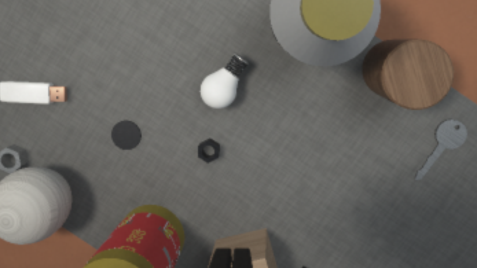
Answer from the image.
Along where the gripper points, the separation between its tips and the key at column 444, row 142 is 16 cm.
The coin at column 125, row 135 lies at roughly 31 cm from the camera.
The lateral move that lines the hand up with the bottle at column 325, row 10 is 4 cm right.
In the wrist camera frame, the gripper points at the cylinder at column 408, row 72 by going up.
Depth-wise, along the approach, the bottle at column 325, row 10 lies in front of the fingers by 4 cm.
